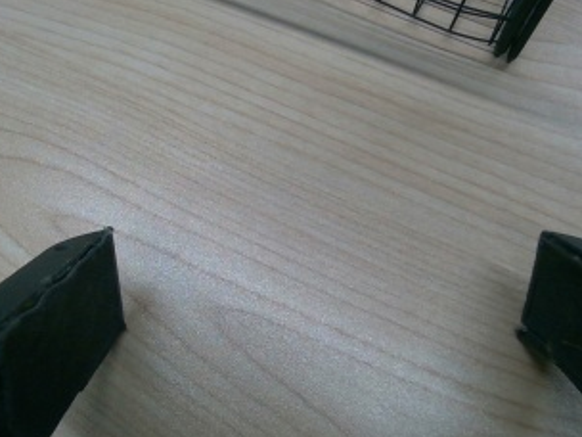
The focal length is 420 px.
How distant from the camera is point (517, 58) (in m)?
0.135

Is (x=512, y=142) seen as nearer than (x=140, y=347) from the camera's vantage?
No

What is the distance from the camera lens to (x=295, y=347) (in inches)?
3.67

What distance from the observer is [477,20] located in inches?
5.62

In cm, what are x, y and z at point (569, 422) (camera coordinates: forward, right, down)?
(8.8, 5.8, 4.3)

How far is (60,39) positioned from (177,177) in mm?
71

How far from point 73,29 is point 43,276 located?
0.363ft

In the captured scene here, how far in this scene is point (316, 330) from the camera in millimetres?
95

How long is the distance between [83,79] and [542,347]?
143 millimetres

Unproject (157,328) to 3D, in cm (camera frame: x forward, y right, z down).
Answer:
(9.4, -3.0, 2.5)

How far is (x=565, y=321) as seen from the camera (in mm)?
74

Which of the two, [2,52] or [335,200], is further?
[2,52]

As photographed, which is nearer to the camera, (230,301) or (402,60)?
(230,301)

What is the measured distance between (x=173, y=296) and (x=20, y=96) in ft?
0.271

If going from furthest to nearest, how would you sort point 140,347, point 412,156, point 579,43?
point 579,43
point 412,156
point 140,347

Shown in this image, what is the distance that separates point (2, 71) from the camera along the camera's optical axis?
0.426ft

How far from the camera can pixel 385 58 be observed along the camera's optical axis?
0.441 ft

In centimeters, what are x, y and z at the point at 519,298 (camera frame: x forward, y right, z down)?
(9.9, 5.4, 1.9)

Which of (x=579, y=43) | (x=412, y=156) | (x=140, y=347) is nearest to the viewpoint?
(x=140, y=347)

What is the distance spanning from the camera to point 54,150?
0.116m

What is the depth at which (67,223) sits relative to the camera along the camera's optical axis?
0.348 feet

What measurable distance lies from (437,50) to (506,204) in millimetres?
58

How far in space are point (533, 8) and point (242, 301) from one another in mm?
112
